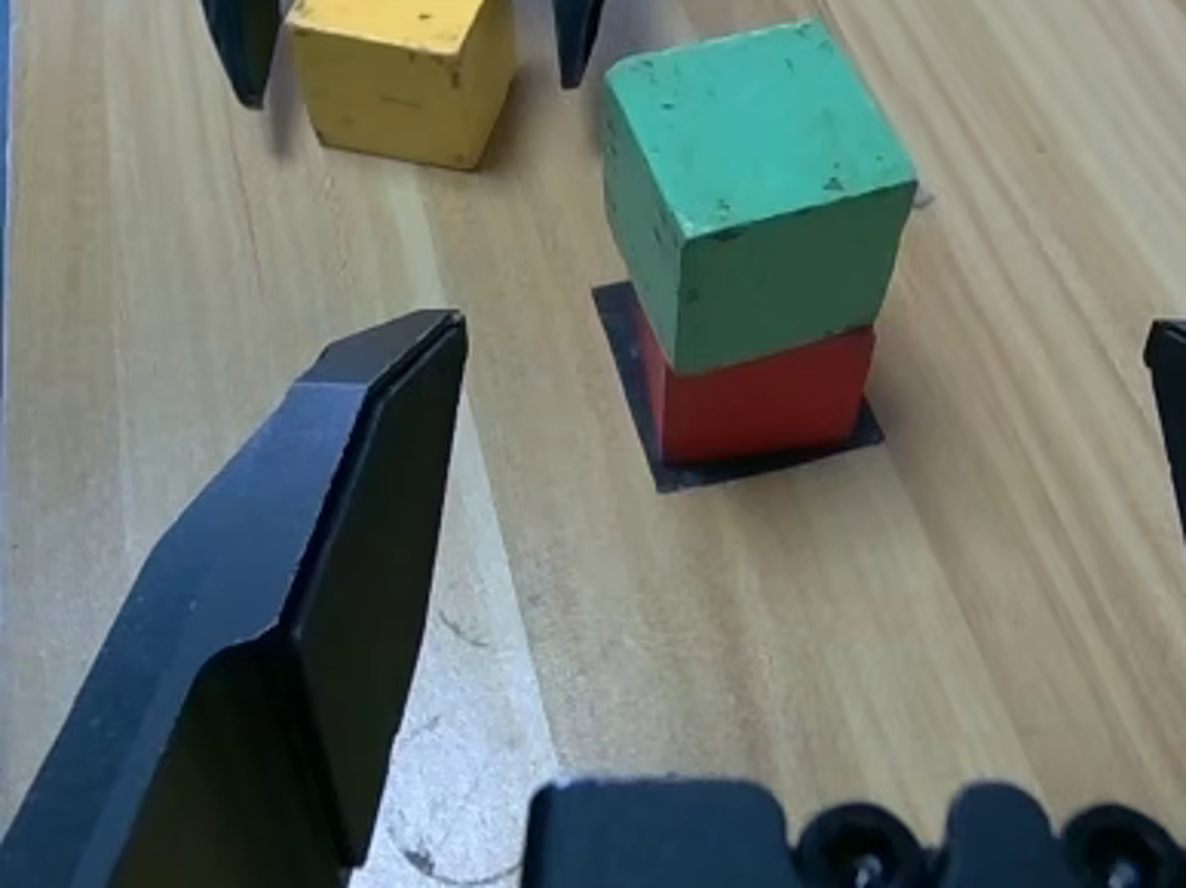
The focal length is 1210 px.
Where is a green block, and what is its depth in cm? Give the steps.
Location: (755, 163)
Opposite edges: (720, 41), (801, 343)
Size in the image = √((801 − 720)² + (343 − 41)²) = 313 px
Real size ≈ 5.4 cm
Distance from the camera = focal length × real size / size in the image = 1210 × 5.4 / 313 = 20.9 cm
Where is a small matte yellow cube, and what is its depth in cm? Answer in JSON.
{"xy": [399, 26], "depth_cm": 25.5}
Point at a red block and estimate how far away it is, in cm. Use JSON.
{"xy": [795, 399], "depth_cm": 22.9}
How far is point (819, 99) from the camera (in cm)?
20.1
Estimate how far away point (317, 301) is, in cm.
25.8
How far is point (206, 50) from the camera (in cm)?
30.0
